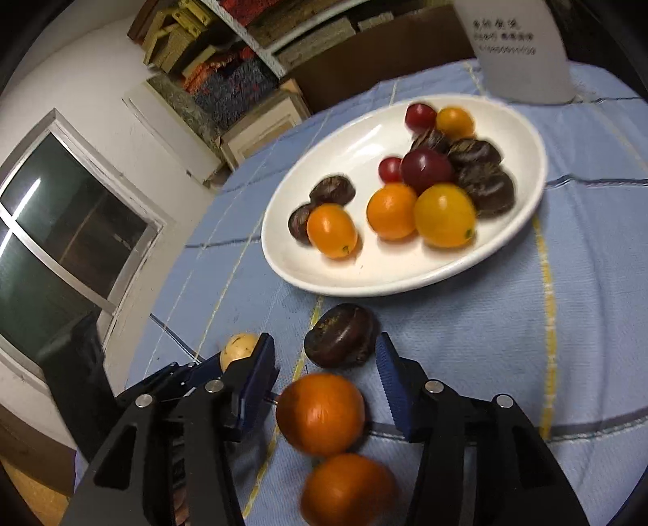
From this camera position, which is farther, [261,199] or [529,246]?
[261,199]

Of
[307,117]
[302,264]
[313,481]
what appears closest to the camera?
[313,481]

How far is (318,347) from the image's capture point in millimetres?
132

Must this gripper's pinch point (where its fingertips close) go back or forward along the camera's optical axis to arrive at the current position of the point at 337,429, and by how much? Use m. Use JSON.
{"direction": "back", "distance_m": 0.031}

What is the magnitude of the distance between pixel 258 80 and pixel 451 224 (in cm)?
140.6

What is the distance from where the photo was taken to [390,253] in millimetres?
166

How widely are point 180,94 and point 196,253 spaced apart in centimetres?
142.5

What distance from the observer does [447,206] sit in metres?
0.12

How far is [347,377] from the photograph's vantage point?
0.471 feet

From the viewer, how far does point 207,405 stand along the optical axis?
6.5cm

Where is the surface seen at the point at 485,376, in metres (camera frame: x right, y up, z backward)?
(0.080, -0.050, -0.099)

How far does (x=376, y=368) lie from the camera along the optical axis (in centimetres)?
13.7

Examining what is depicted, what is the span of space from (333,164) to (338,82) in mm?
920

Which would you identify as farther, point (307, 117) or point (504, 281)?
point (307, 117)

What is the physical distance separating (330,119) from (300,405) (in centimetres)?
50.9

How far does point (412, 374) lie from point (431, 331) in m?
0.05

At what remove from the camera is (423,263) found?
14.6 centimetres

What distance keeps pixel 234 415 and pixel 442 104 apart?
311mm

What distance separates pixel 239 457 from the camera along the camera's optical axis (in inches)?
5.79

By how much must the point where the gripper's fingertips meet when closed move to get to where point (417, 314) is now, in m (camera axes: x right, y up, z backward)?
(0.054, 0.014, -0.011)

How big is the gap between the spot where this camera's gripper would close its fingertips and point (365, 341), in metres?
0.02

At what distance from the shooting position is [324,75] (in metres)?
0.84

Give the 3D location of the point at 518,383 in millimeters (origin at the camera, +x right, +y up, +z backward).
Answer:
(94, -52, -86)

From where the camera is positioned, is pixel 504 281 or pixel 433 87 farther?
pixel 433 87

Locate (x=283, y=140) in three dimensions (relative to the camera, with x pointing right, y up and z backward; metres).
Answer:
(-0.105, 0.334, -0.543)

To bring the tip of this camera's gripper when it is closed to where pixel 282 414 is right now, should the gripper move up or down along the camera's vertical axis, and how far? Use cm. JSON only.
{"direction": "down", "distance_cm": 3.2}

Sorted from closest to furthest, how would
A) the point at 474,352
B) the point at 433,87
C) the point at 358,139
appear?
the point at 474,352
the point at 358,139
the point at 433,87
